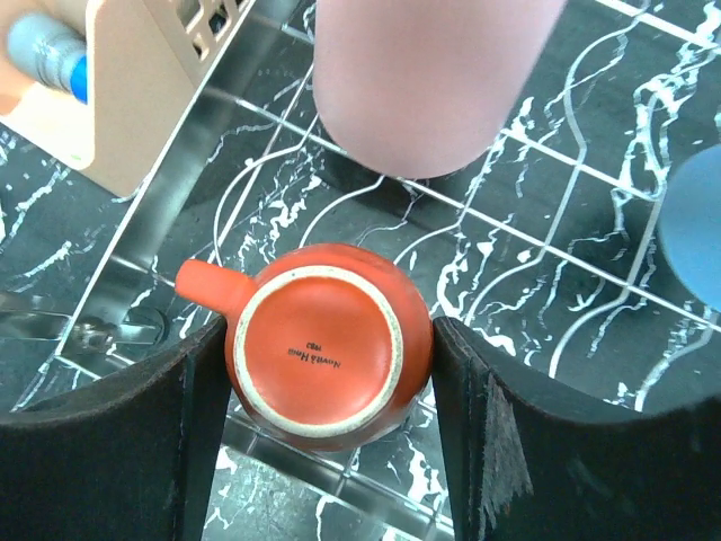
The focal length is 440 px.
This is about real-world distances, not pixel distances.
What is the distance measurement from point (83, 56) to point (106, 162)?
0.060 metres

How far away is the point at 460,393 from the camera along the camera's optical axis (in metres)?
0.100

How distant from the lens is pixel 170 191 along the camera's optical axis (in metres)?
0.178

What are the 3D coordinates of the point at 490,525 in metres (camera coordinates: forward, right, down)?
(0.082, 0.024, 0.047)

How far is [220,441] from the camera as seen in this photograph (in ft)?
0.366

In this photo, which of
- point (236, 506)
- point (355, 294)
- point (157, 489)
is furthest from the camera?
point (236, 506)

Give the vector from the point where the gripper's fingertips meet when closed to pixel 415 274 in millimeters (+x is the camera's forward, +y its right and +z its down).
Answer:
(83, 36, -17)

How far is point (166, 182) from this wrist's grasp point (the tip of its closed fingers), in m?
0.089

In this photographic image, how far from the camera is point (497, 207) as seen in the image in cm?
23.9

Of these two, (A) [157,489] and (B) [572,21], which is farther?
(B) [572,21]

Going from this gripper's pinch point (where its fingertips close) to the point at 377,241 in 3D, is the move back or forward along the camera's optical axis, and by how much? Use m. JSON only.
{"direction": "forward", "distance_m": 0.085}

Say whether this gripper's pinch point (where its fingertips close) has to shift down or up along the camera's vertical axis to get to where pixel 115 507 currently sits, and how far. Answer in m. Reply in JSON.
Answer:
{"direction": "down", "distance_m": 0.018}

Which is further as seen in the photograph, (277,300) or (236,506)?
(236,506)

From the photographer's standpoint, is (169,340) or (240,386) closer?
(240,386)

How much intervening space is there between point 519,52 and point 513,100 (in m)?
0.037

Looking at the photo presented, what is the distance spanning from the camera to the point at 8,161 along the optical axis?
23.5 cm

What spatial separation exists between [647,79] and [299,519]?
1.001ft

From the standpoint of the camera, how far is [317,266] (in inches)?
4.35

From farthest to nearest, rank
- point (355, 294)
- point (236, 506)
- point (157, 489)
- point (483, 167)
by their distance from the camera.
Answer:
point (483, 167)
point (236, 506)
point (355, 294)
point (157, 489)

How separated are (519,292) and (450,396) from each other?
13.9 centimetres

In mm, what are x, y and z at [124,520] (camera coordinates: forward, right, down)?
(69, -37, 38)

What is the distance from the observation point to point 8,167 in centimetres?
23.5

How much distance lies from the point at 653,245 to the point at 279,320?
8.78 inches

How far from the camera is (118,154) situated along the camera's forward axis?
0.676 feet

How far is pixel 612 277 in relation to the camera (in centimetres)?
23.5

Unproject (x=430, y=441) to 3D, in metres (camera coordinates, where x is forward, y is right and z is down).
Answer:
(0.219, 0.035, 0.083)

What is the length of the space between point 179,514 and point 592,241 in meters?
0.230
